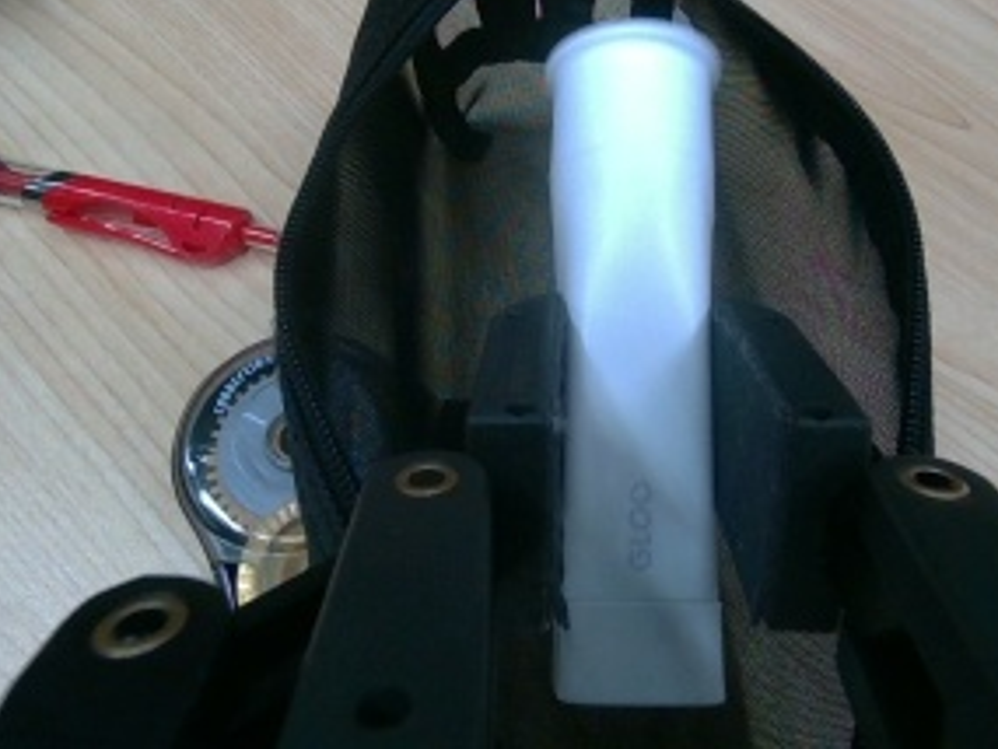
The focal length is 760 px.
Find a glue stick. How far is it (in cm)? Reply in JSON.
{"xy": [635, 344], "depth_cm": 10.0}
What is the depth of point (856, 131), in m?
0.114
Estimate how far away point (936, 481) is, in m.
0.072
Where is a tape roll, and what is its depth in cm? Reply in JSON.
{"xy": [232, 463], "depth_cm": 15.4}
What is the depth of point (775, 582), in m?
0.080
